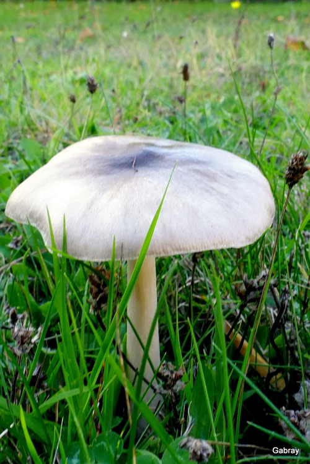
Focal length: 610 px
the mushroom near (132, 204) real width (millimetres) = 97
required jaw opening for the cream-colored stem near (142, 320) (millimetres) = 12
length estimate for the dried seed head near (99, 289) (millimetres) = 18
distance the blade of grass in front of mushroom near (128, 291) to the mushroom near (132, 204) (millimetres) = 30
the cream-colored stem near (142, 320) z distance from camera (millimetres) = 253
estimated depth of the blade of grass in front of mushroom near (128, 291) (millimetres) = 199
